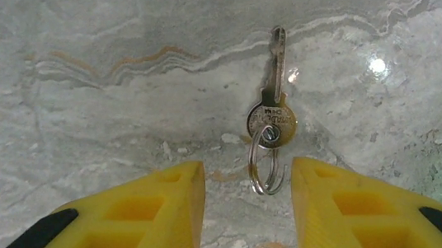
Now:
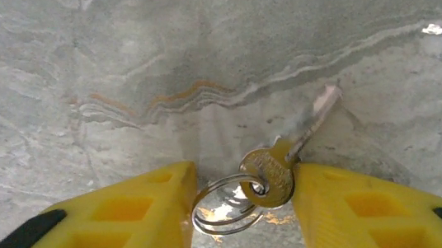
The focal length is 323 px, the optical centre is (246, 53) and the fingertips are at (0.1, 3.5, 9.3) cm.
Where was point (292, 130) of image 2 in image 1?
[245, 95]
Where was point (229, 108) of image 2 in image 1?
[192, 73]
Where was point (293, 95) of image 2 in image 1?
[248, 64]
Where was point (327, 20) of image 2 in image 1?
[281, 5]
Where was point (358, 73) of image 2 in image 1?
[299, 50]
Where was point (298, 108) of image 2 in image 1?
[251, 76]
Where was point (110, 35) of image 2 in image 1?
out of view
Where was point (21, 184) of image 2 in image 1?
out of view
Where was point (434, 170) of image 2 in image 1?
[346, 130]
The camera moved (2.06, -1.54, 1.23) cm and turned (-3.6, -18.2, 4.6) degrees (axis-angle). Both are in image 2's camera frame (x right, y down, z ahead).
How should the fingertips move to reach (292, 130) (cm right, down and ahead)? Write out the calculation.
Match in image 1: (245, 95)
Lens distortion: small
Corrected for the turn = (245, 95) rotated by (3.6, 18.2, -4.6) degrees = (353, 72)
Shift in x = 353 − 292 = 61 px
Pixels from centre = 353 − 246 = 107 px
Depth = (focal length × move right − pixels from centre × move ahead) ÷ shift = (323 × 2.06 − 107 × 1.23) ÷ 61 = (665.38 − 131.61) ÷ 61 = 533.77 ÷ 61 = 8.8 cm
Right of the camera = (x − centre x) × depth ÷ focal length = (292 − 246) × 8.8 ÷ 323 = 1.3 cm
Down from the camera = (y − centre y) × depth ÷ focal length = (130 − 53) × 8.8 ÷ 323 = 2.1 cm
From the fingertips = (right, down, depth) − fingertips = (1.3, 2.1, 8.8) − (0.1, 3.5, 9.3) = (1.2, -1.4, -0.5) cm
If I closed now, would that point be between the fingertips? maybe
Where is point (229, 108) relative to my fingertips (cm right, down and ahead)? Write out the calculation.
Match in image 1: (192, 73)
Lens distortion: small
Corrected for the turn = (192, 73) rotated by (3.6, 18.2, -4.6) degrees = (296, 53)
Shift in x = 296 − 229 = 67 px
Pixels from centre = 296 − 246 = 50 px
Depth = (focal length × move right − pixels from centre × move ahead) ÷ shift = (323 × 2.06 − 50 × 1.23) ÷ 67 = (665.38 − 61.5) ÷ 67 = 603.88 ÷ 67 = 9.0 cm
Right of the camera = (x − centre x) × depth ÷ focal length = (229 − 246) × 9.0 ÷ 323 = -0.5 cm
Down from the camera = (y − centre y) × depth ÷ focal length = (108 − 53) × 9.0 ÷ 323 = 1.5 cm
From the fingertips = (right, down, depth) − fingertips = (-0.5, 1.5, 9.0) − (0.1, 3.5, 9.3) = (-0.6, -2.0, -0.3) cm
If I closed now, would that point be between the fingertips? no
